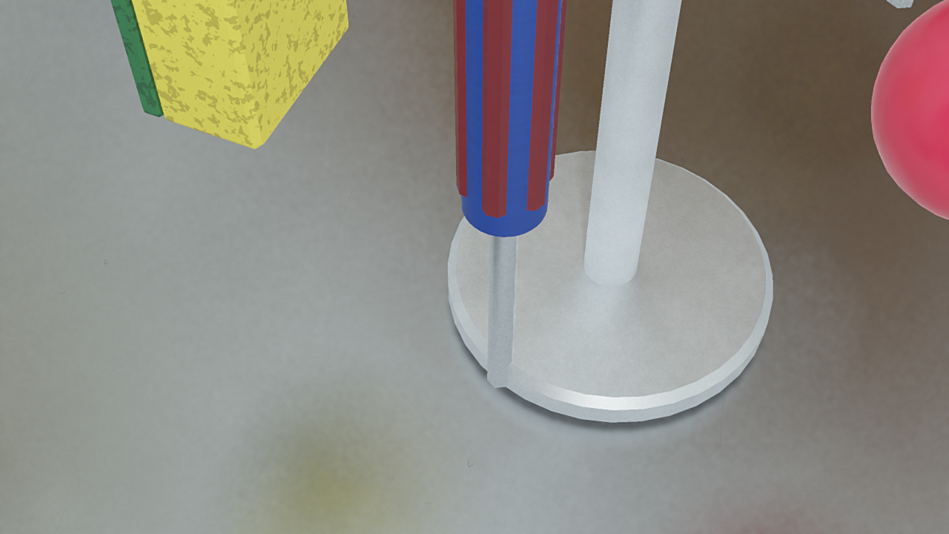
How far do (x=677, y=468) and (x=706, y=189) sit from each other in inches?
4.42

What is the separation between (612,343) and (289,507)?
12.1 cm

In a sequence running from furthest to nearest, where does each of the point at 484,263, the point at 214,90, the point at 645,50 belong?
1. the point at 484,263
2. the point at 645,50
3. the point at 214,90

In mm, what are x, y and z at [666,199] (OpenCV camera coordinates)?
(71, -25, 468)

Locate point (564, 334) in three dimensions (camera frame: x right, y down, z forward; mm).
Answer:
(31, 23, 431)

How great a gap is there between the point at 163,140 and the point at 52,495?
0.158 metres

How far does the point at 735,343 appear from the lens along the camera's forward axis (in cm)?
42.9

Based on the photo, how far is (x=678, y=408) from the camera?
0.422 m

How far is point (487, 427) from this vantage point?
1.395 feet

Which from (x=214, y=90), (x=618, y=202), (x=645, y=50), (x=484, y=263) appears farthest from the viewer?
(x=484, y=263)

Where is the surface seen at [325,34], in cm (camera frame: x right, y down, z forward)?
(-4.2, -6.6, 35.6)

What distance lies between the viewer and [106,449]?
16.55 inches

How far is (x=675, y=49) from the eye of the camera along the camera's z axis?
1.764 ft

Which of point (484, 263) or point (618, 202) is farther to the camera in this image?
point (484, 263)

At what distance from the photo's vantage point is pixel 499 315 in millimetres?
280

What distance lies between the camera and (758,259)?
17.76 inches

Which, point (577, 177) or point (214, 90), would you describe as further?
point (577, 177)

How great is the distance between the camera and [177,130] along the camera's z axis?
509 millimetres

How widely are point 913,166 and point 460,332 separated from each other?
7.57 inches

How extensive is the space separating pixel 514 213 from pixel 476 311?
0.196 m

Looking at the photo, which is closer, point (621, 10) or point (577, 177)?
point (621, 10)

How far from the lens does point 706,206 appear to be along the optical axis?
46.6 cm

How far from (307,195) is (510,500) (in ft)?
0.496
